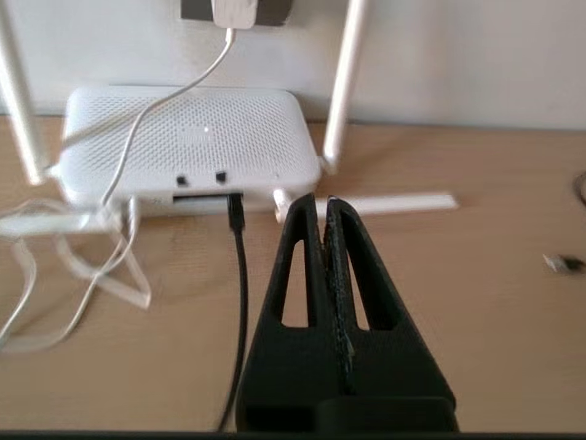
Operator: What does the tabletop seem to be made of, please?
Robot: Wood or a wood-look material
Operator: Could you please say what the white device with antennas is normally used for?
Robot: It looks like a router, which is normally used to provide a wireless internet connection.
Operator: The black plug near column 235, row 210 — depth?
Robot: 305 millimetres
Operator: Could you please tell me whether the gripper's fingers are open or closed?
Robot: The gripper's fingers appear to be closed, with their tips almost together.
